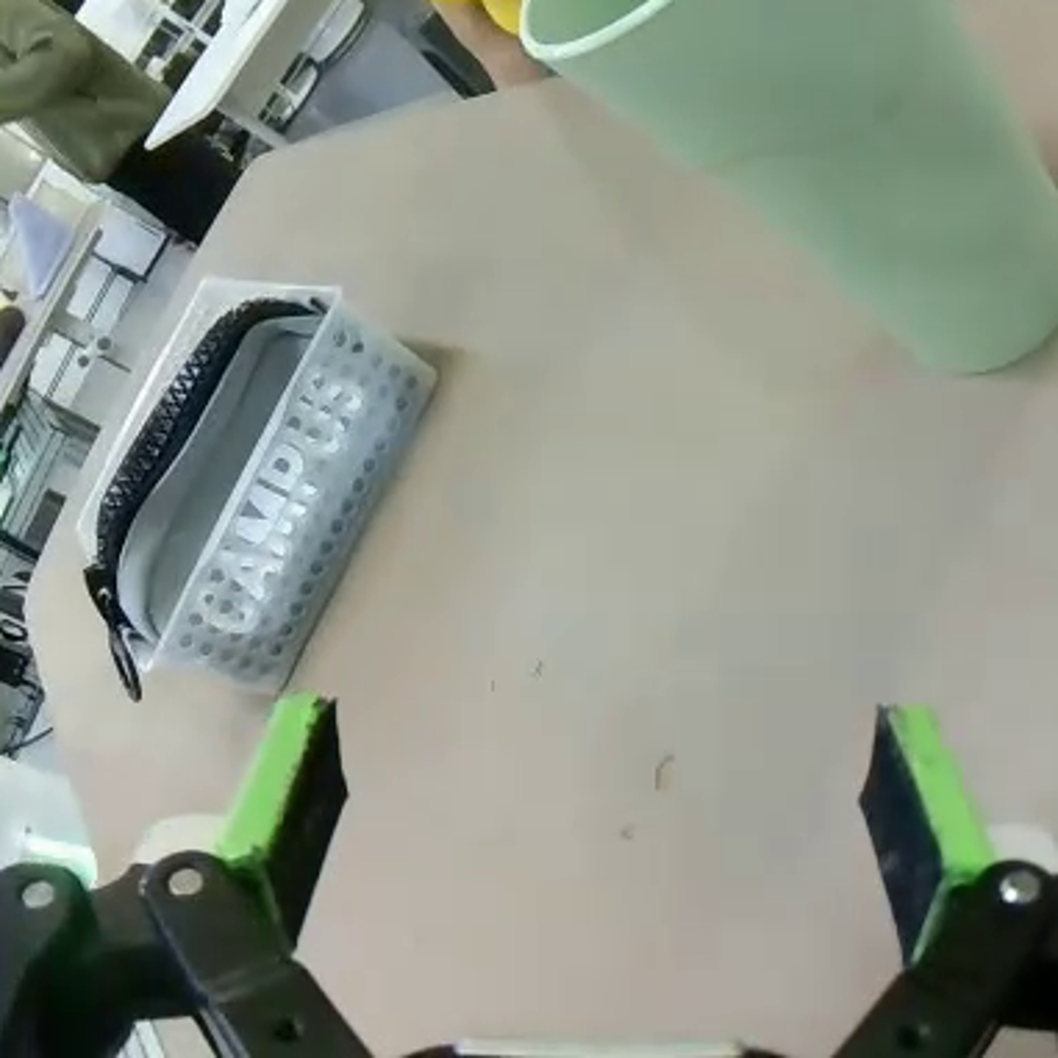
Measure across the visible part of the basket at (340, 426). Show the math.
Real size ≈ 20.5 cm
Edge pixels: (146, 670), (335, 293)
Size in pixels = √((335 − 146)² + (670 − 293)²) = 422 px
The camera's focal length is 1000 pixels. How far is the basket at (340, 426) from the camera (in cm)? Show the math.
Depth = focal length × real size ÷ size in pixels = 1000 × 20.5 ÷ 422 = 48.6 cm
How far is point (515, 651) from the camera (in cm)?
37.6
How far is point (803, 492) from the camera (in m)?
0.31
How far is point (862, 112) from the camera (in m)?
0.20
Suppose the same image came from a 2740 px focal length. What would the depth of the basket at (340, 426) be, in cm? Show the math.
Depth = focal length × real size ÷ size in pixels = 2740 × 20.5 ÷ 422 = 133.1 cm
